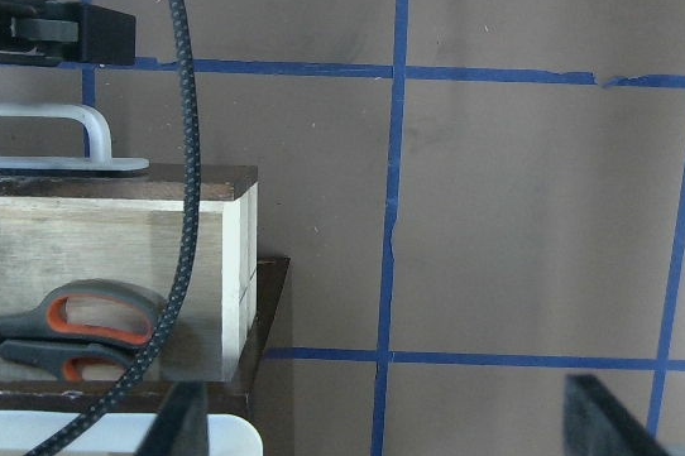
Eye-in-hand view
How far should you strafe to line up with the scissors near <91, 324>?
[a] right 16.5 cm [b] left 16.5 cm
[b]
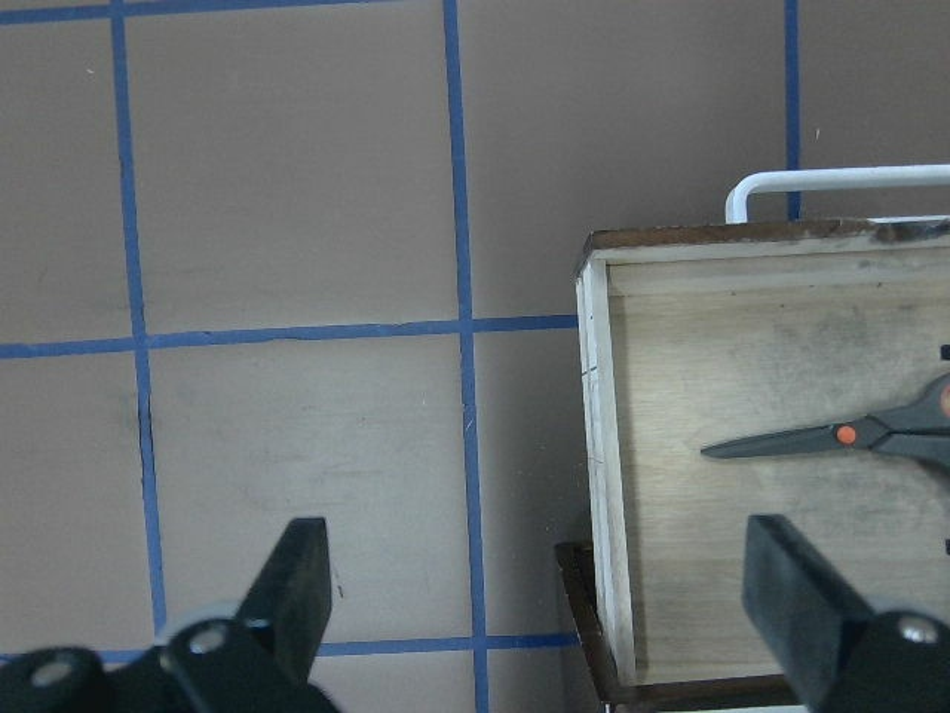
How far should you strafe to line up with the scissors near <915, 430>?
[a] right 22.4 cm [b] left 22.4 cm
[a]
